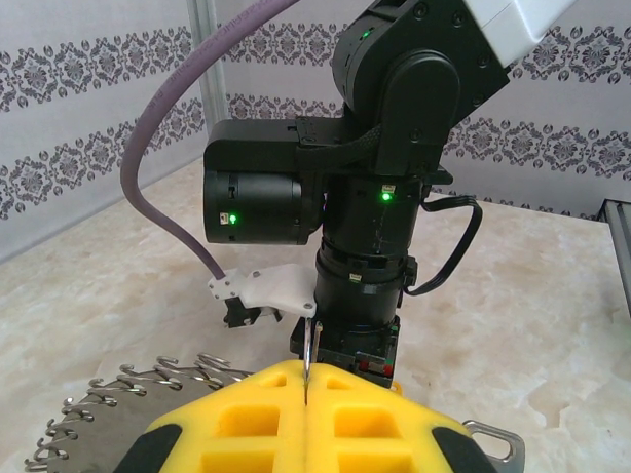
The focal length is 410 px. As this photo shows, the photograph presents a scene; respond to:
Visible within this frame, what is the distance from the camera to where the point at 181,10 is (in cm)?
73.8

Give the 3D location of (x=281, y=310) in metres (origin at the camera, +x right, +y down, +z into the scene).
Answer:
(-0.026, 0.056, 0.307)

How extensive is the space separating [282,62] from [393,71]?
644 mm

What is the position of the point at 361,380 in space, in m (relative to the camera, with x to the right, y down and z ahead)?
(0.009, 0.029, 0.082)

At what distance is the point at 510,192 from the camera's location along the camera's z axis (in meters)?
0.684

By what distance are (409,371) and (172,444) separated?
33.4 cm

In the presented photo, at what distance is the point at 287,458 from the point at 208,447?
0.039 ft

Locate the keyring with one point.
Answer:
[105, 403]

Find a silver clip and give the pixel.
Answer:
(492,438)

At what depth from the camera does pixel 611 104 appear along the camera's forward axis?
0.567 m

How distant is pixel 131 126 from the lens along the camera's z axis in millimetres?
696

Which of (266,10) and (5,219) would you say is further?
(5,219)

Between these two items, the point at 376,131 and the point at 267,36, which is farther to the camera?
the point at 267,36

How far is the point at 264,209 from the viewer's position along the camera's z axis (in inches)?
8.55

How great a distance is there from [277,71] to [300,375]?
0.772 meters

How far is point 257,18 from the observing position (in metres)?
0.146

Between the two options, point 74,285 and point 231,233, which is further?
point 74,285

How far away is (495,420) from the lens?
321mm

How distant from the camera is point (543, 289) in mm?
454
